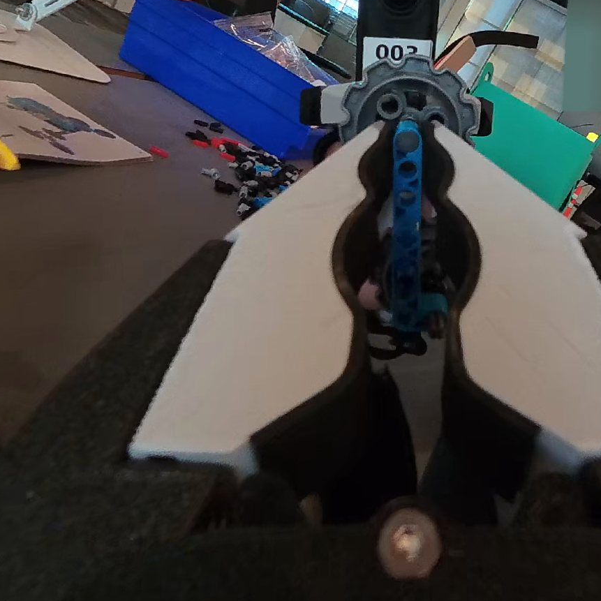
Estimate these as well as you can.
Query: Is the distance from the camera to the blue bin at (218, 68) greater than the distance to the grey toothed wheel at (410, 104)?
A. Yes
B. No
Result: A
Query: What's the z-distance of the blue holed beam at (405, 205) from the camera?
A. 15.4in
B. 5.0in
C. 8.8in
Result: B
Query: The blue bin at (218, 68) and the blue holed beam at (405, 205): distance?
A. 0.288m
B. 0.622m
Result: B
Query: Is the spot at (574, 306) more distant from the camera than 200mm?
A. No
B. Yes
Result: A
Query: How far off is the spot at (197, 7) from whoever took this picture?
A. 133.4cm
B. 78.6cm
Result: B
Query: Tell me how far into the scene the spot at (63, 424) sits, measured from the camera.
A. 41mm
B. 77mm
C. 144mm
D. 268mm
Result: B
